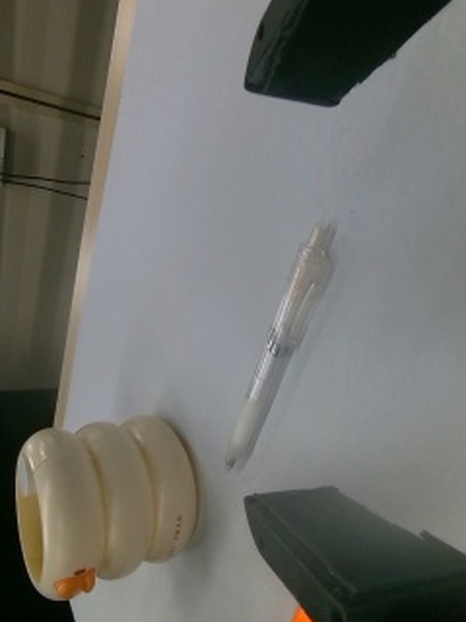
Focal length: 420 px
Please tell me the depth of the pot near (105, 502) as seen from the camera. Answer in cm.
23.8
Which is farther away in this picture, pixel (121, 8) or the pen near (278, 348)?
pixel (121, 8)
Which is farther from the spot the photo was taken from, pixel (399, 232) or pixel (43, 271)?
pixel (43, 271)
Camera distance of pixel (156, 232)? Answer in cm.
32.2
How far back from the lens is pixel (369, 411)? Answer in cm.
17.3
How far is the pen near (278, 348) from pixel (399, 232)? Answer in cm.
7.8
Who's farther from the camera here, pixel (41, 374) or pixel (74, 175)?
pixel (41, 374)
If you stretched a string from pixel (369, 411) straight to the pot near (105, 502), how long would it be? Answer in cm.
16.2
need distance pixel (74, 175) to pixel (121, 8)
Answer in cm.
109.5
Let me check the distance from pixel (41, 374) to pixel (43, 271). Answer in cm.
44.0
